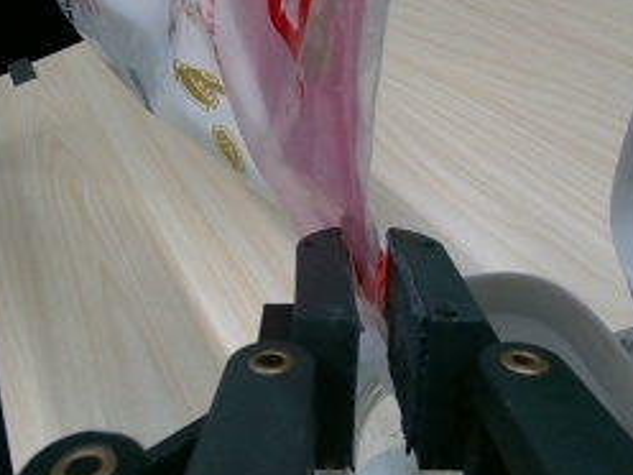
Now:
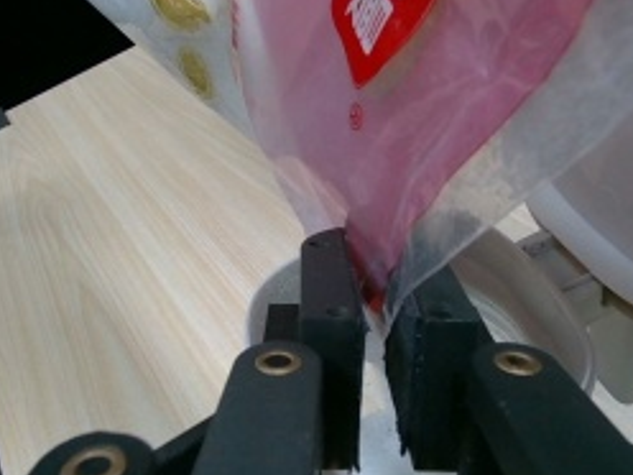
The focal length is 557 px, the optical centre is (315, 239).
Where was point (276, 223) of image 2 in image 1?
hidden
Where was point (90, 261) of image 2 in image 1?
[111, 238]
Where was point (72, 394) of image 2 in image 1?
[85, 382]
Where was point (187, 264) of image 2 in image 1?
[212, 254]
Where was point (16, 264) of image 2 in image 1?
[35, 231]
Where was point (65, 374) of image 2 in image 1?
[79, 359]
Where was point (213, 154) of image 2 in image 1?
hidden
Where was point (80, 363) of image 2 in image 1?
[95, 350]
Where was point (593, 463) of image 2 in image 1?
on the gripper
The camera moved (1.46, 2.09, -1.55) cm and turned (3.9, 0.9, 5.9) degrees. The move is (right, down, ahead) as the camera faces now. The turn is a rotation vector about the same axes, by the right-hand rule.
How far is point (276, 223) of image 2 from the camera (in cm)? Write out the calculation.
Same point in image 1: hidden, so can't triangulate
Estimated depth ≈ 32.9 cm
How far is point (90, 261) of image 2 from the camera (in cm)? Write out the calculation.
Same point in image 1: (111, 238)
Lens distortion: small
With the camera's turn undone = (111, 238) rotated by (-3.9, -0.9, -5.9) degrees = (103, 298)
Disparity in y = 298 - 261 = 37 px
Pixels from centre = 298 - 239 = 59 px
Depth = (focal length * move down - pixels from centre * move ahead) / disparity = (557 * 2.09 - 59 * (-1.55)) / 37 = (1164.13 - (-91.45)) / 37 = 1255.58 / 37 = 33.9 cm
